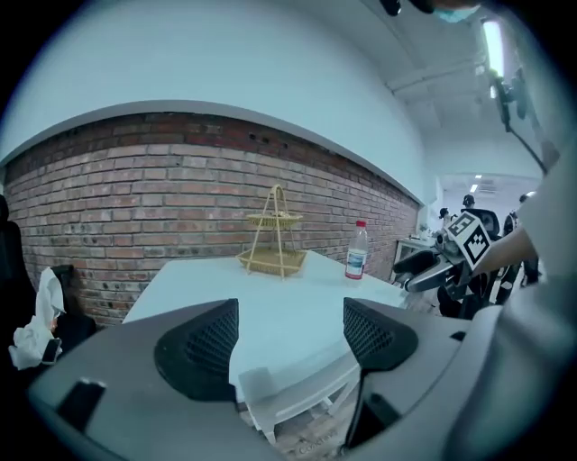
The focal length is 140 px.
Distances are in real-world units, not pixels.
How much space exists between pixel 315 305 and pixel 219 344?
32.0cm

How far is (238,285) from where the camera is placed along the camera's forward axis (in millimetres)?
402

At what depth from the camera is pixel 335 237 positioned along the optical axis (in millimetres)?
990

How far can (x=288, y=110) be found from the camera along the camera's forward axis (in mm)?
532

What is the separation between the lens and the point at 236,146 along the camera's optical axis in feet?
1.89

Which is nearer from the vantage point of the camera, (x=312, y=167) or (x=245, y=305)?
(x=245, y=305)

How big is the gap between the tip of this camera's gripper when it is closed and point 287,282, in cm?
36.0

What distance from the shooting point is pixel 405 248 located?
72.74 inches

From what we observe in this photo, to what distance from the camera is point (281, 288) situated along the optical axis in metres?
0.41

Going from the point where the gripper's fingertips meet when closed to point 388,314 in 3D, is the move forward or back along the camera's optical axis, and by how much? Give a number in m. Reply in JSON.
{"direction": "back", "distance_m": 0.058}

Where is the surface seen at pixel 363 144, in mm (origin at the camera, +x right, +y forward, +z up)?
(536, 822, 648)

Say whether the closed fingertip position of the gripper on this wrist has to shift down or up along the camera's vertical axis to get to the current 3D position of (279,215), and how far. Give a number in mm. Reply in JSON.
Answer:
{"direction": "up", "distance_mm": 115}

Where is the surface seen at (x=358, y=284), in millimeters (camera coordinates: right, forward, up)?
(233, 423, -179)

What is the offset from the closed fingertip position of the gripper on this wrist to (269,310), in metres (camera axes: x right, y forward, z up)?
(-0.060, 0.198, -0.138)

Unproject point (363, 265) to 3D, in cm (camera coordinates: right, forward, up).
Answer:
(24.0, 40.9, -10.6)

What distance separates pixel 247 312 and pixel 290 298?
12.5 cm

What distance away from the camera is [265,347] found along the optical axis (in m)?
0.20

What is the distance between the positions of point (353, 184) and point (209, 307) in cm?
117.8

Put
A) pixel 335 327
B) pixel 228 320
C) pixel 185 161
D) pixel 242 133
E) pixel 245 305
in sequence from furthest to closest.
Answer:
1. pixel 242 133
2. pixel 185 161
3. pixel 245 305
4. pixel 335 327
5. pixel 228 320

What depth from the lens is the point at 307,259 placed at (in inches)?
27.03

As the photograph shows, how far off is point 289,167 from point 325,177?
27.6 cm

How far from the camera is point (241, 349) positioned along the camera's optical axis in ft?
0.63

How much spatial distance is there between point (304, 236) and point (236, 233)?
0.41 metres

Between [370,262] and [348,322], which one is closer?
[348,322]

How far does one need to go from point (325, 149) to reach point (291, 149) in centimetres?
27.3

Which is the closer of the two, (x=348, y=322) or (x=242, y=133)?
(x=348, y=322)

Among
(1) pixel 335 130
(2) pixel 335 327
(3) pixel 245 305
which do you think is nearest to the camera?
(2) pixel 335 327
